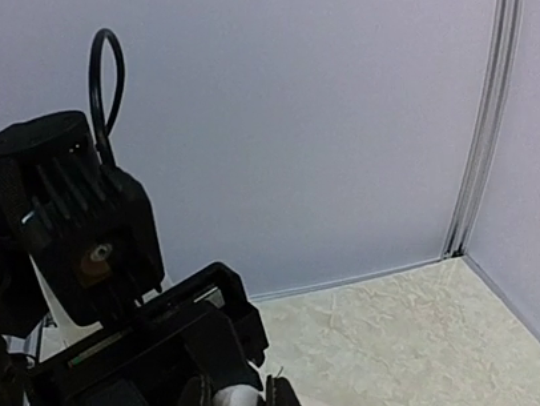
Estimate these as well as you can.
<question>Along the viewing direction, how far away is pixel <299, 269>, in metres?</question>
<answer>The range from the camera to pixel <299, 269> is 0.736 metres.</answer>
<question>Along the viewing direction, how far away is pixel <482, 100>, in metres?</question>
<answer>The range from the camera to pixel <482, 100> is 0.678 metres.</answer>
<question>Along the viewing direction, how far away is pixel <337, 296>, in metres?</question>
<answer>The range from the camera to pixel <337, 296> is 0.690 metres.</answer>
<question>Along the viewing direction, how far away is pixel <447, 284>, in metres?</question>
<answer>The range from the camera to pixel <447, 284> is 0.714 metres.</answer>
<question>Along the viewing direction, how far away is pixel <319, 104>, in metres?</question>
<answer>The range from the camera to pixel <319, 104> is 0.594 metres.</answer>
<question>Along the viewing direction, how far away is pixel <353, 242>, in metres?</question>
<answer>The range from the camera to pixel <353, 242> is 0.744 metres.</answer>
